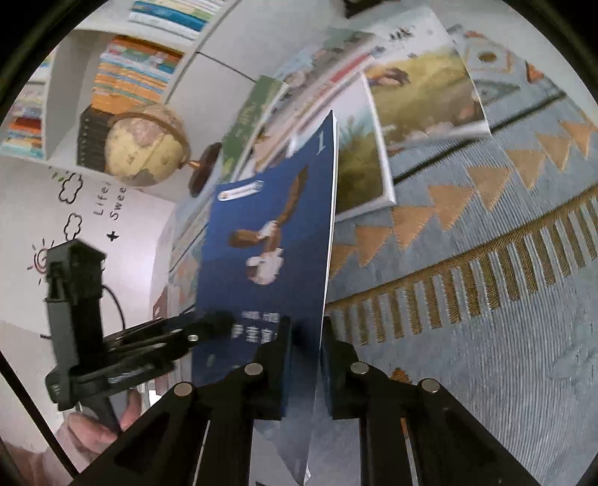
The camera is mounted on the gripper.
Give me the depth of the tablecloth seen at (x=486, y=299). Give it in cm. 7.9 cm
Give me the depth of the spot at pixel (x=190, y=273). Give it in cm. 37.6 cm
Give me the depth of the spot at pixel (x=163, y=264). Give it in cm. 63.4 cm
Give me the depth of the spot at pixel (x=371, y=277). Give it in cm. 12.8 cm
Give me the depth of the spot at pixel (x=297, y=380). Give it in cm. 11.9 cm
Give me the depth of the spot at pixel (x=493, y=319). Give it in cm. 7.4 cm
